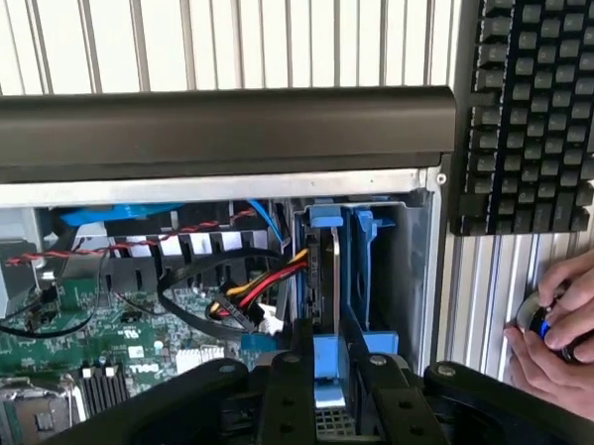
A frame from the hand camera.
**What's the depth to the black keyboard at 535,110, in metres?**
0.319 m

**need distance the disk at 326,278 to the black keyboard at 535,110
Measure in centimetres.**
24.2 cm

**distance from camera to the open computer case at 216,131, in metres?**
0.172 m

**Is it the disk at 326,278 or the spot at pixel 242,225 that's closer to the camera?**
The disk at 326,278

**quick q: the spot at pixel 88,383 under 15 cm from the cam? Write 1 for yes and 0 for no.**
0

